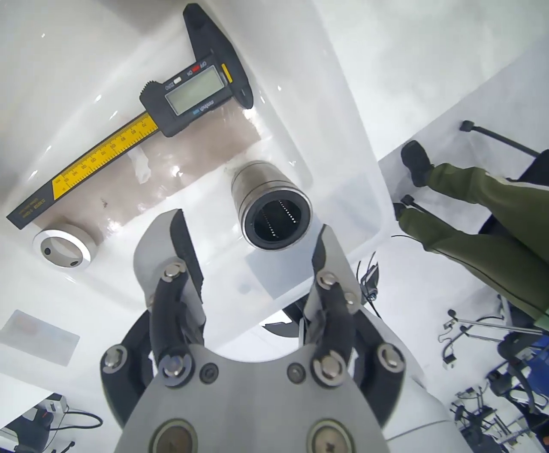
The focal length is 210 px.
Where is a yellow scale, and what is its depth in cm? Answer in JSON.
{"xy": [129, 142], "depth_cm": 15.4}
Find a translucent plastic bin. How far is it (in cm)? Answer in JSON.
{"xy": [343, 142], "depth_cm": 19.7}
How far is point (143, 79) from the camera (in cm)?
14.3
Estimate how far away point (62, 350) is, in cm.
17.1
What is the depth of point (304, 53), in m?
0.155
